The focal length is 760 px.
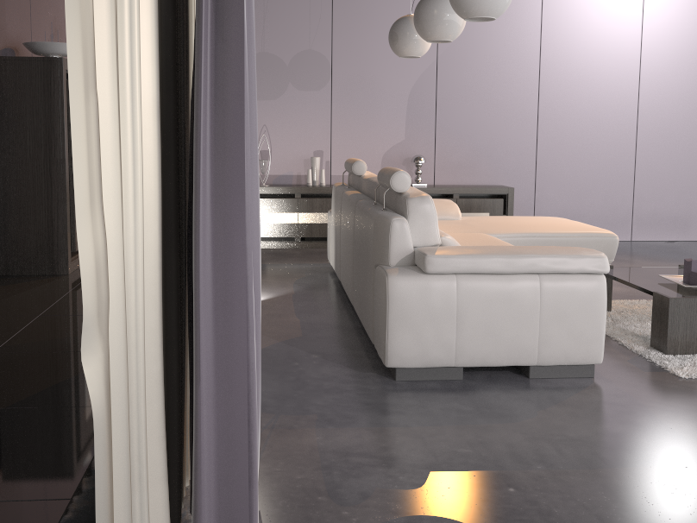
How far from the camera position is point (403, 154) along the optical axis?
286 inches

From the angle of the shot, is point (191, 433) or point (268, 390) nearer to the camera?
point (191, 433)

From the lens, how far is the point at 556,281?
10.4 ft

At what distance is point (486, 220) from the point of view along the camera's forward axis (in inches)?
217

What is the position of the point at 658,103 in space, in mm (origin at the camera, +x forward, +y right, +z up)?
(7457, 3026, 1547)

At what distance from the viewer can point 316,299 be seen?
476cm

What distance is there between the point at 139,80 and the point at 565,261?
7.65 feet

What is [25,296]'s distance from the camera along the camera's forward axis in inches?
130

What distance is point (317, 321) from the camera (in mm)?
4191

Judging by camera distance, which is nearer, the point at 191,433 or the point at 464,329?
the point at 191,433

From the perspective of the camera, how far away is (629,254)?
6.80m

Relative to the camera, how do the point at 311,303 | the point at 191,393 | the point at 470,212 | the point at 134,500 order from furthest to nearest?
the point at 470,212, the point at 311,303, the point at 191,393, the point at 134,500

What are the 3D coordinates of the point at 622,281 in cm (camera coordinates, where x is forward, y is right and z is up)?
(405, 143, -10)

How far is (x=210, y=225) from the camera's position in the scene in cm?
148

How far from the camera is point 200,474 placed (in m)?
1.53

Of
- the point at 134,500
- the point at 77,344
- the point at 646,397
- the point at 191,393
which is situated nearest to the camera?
the point at 134,500

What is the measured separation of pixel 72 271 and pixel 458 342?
202 cm

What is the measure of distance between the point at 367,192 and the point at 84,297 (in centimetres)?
359

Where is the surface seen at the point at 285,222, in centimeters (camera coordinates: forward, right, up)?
(682, -57, 35)

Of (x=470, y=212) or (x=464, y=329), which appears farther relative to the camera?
(x=470, y=212)

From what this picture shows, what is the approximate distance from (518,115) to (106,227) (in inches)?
263

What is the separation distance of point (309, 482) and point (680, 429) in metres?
1.35

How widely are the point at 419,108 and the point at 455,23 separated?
9.60 feet
